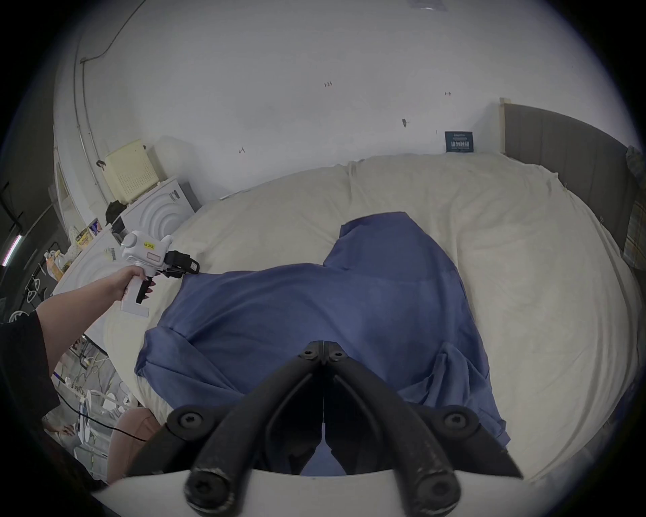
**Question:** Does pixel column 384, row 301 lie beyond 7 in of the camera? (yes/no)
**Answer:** yes

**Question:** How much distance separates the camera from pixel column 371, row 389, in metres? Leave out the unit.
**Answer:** 0.060

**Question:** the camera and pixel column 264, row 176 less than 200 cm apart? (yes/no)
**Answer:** yes

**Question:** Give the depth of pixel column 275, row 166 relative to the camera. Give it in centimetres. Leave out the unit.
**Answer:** 107.4

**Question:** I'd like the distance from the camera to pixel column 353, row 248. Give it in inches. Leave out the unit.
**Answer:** 13.3

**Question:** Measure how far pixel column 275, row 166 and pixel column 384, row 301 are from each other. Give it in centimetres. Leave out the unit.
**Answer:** 110.2

